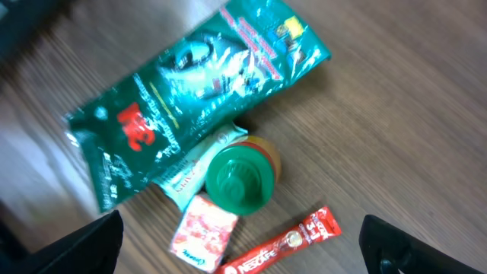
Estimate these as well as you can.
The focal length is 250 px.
Query: Tell me the sideways distance I'd have to cover to line up with the green packet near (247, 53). Give it in millimeters. Answer in a sentence.
Result: With respect to the gripper tips, the lateral displacement of the green packet is 5 millimetres to the right.
Query: The green packet: still ahead of the fingertips after they advance 260 millimetres in the direction they face? Yes or no?
Result: No
